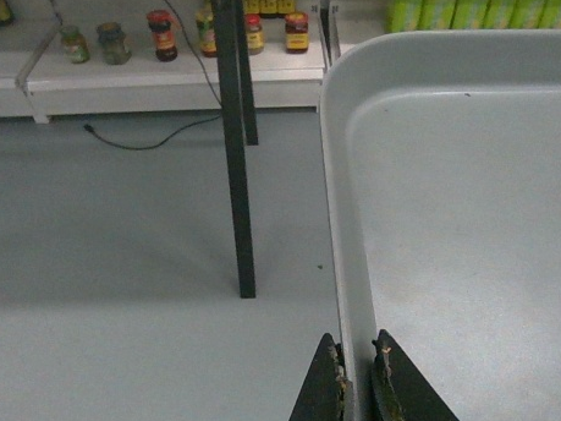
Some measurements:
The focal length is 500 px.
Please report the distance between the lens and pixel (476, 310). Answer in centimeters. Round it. 11
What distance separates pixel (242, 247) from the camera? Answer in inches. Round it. 42
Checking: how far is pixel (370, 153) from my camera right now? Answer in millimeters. 144
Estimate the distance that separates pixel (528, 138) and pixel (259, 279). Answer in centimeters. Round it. 106
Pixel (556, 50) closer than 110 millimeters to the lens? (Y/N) N
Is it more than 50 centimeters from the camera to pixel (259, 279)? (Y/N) Y
